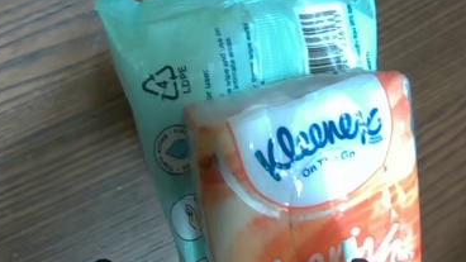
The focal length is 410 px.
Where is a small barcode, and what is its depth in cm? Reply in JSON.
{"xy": [321, 23], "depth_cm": 11.8}
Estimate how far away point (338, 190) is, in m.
0.095
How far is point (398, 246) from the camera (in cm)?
10.4
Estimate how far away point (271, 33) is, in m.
0.112
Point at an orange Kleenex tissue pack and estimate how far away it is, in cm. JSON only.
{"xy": [304, 142], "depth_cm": 9.2}
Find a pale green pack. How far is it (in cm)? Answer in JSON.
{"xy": [212, 39], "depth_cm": 10.7}
